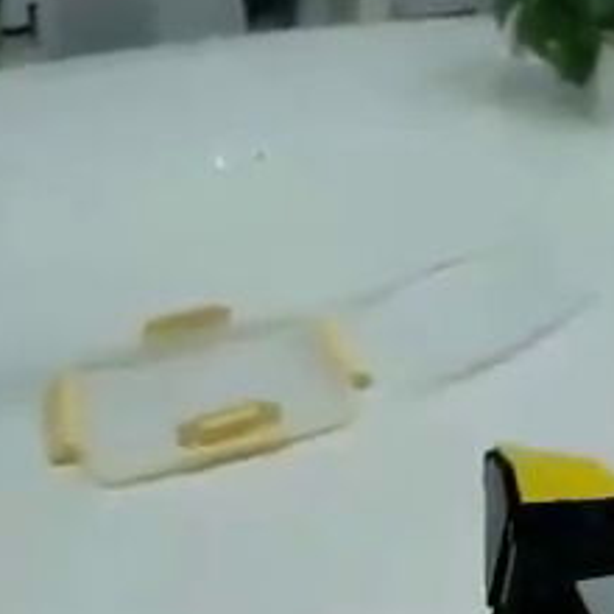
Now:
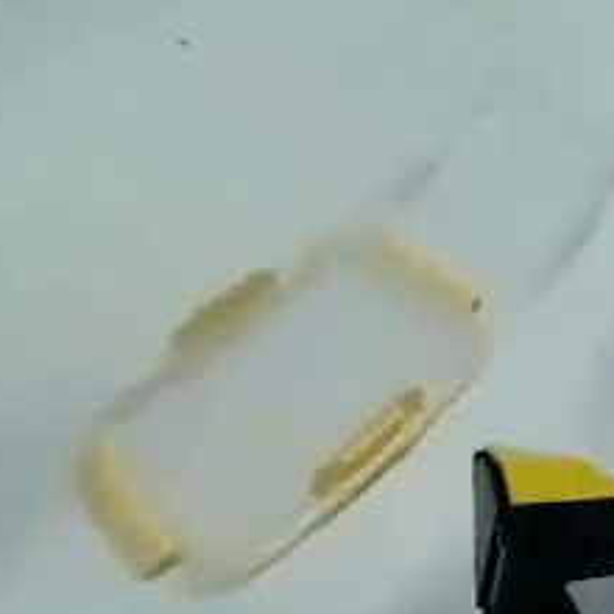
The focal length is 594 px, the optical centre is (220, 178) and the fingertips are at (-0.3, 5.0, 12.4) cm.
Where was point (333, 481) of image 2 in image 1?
[195, 440]
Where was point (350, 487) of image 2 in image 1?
[208, 451]
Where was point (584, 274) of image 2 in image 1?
[470, 393]
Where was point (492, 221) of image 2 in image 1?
[415, 336]
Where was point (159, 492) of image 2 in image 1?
[91, 416]
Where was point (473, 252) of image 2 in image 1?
[388, 350]
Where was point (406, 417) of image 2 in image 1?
[261, 420]
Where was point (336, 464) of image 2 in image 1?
[196, 426]
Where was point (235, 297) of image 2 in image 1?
[196, 316]
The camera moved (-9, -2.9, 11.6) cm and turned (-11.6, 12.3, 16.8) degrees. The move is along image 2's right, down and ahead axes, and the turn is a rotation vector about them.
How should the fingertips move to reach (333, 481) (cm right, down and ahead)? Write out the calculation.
Match in image 1: (195, 440)
Lens distortion: large, but it has little effect on this depth
Corrected for the turn = (195, 440) rotated by (11.6, -12.3, -16.8) degrees = (129, 325)
Parallax in x = 129 - 333 = -204 px
Pixels from centre = 129 - 220 = -91 px
Depth = (focal length * move right - pixels from centre * move ahead) / parallax = (594 * (-9) - (-91) * 11.6) / (-204) = (-5346 - (-1055.6)) / (-204) = -4290.4 / (-204) = 21.0 cm
Right of the camera ≈ 4.5 cm
Down from the camera ≈ 12.0 cm
From the fingertips = (right, down, depth) - fingertips = (4.5, 12.0, 21.0) - (-0.3, 5.0, 12.4) = (4.8, 7.0, 8.6) cm
Between the fingers? no
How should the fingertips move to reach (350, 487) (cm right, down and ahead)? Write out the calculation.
Match in image 1: (208, 451)
Lens distortion: large, but it has little effect on this depth
Corrected for the turn = (208, 451) rotated by (11.6, -12.3, -16.8) degrees = (144, 330)
Parallax in x = 144 - 350 = -206 px
Pixels from centre = 144 - 220 = -76 px
Depth = (focal length * move right - pixels from centre * move ahead) / parallax = (594 * (-9) - (-76) * 11.6) / (-206) = (-5346 - (-881.6)) / (-206) = -4464.4 / (-206) = 21.7 cm
Right of the camera ≈ 5.4 cm
Down from the camera ≈ 12.7 cm
From the fingertips = (right, down, depth) - fingertips = (5.4, 12.7, 21.7) - (-0.3, 5.0, 12.4) = (5.7, 7.7, 9.3) cm
Between the fingers? no
